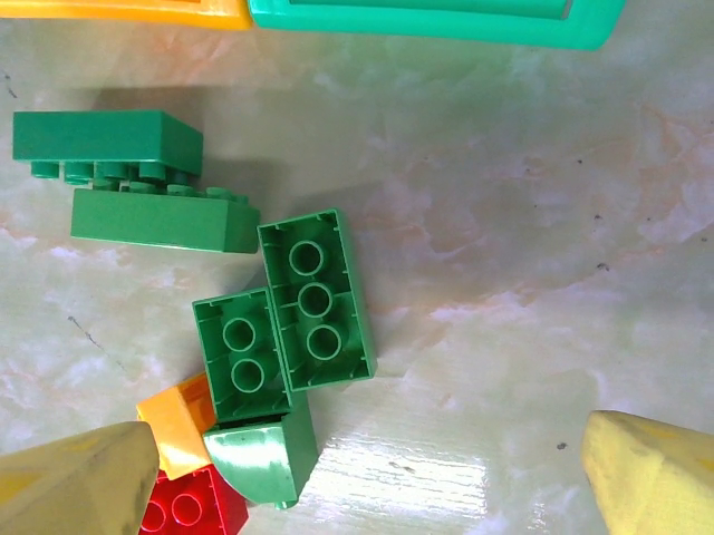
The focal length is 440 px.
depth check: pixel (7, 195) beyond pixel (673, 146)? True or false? true
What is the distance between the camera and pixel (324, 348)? 16.4 centimeters
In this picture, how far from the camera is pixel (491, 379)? 17.3 centimeters
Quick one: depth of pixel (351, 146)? 18.0 centimeters
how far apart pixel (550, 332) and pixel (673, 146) 8.4 centimeters
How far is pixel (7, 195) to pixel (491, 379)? 23.7 centimeters
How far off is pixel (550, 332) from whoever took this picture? 17.0 centimeters
